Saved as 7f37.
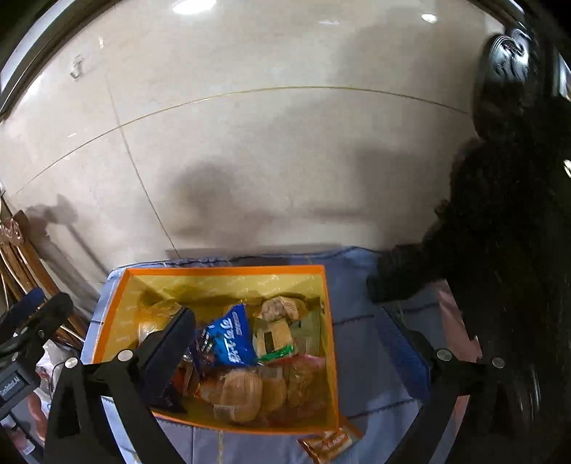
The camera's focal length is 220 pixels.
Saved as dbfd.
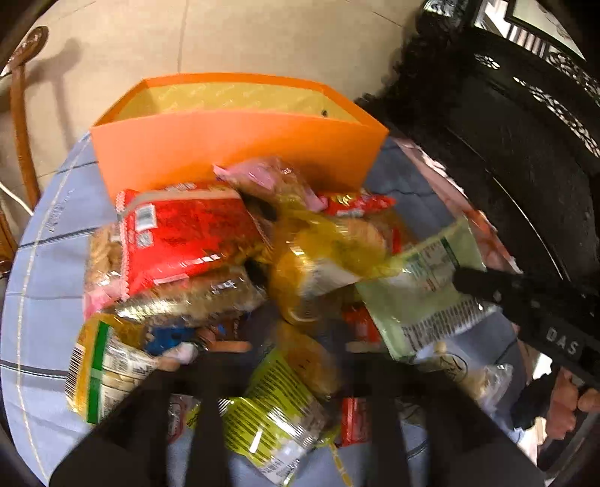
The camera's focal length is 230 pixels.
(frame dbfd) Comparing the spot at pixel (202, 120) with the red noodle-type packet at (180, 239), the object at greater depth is the spot at pixel (202, 120).
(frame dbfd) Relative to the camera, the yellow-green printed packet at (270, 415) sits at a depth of 11.1 centimetres.
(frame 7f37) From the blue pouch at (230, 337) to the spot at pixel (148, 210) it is 25.5 centimetres.
